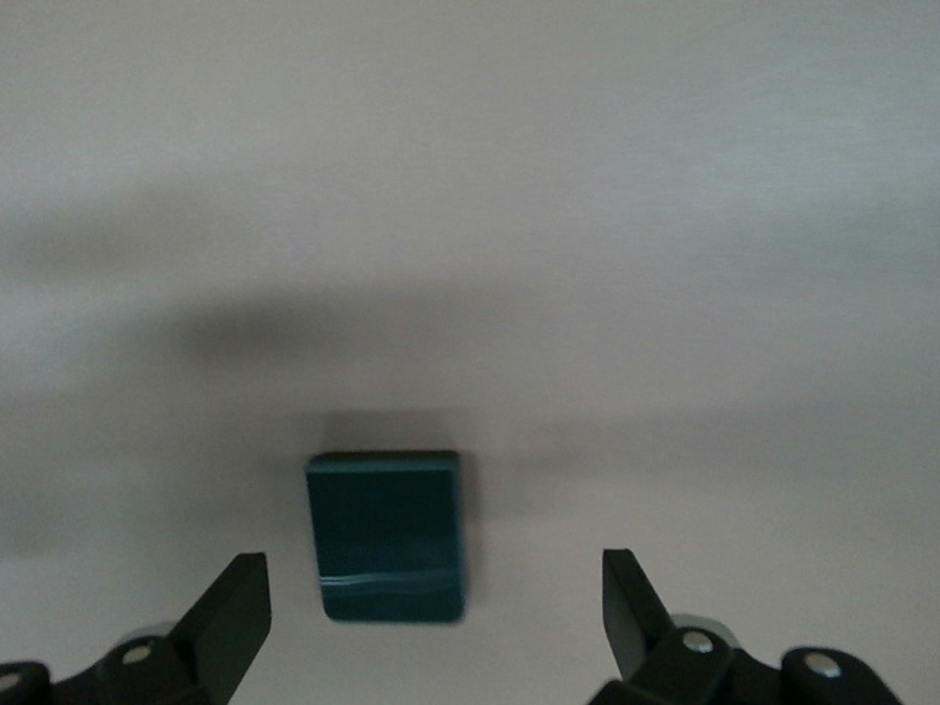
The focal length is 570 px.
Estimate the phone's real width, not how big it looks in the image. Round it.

7 centimetres

